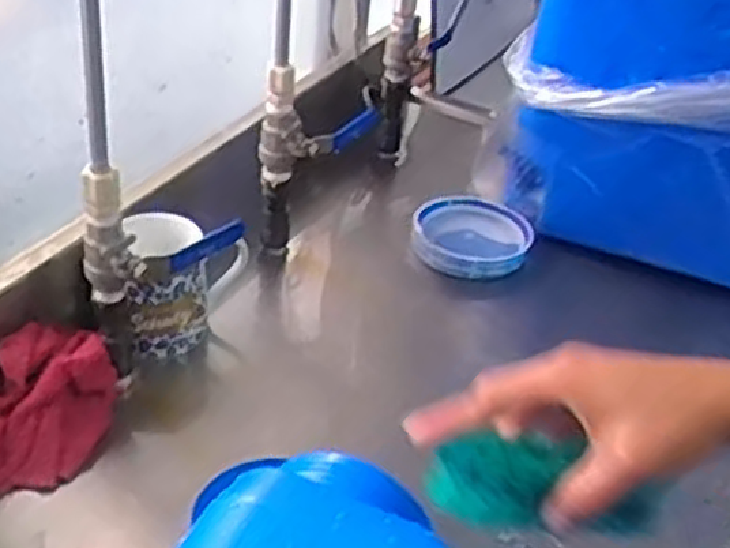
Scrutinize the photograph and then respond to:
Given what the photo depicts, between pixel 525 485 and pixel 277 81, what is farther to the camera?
pixel 277 81

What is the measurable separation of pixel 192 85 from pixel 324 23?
0.236m

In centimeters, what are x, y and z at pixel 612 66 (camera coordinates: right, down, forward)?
(22.6, -19.0, 93.2)

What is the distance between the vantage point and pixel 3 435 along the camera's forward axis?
0.702 metres

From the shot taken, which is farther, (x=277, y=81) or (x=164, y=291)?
(x=277, y=81)

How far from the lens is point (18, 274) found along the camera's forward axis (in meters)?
0.757

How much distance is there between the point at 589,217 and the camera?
101.1 centimetres

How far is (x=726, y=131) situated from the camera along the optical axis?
0.898 meters

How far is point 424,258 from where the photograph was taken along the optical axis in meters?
1.008

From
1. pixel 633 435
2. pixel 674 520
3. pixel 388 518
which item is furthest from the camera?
pixel 674 520

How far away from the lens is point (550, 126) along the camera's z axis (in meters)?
0.965

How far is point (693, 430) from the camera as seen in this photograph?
0.447m

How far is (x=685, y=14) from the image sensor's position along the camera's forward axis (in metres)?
0.881

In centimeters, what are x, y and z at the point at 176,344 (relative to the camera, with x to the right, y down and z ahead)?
(-17.0, 6.3, 84.5)

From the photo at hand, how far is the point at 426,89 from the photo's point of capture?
1.327 meters

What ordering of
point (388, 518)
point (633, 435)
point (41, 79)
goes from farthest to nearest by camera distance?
point (41, 79), point (388, 518), point (633, 435)

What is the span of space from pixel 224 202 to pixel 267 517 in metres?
0.512

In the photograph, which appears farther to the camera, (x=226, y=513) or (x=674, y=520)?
(x=674, y=520)

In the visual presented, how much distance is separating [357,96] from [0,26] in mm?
449

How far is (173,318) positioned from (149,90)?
1.006 feet

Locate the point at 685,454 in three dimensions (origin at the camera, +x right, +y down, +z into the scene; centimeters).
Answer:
(14.7, 8.4, 45.0)

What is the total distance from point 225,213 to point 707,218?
0.469 meters

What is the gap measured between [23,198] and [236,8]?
0.325 metres
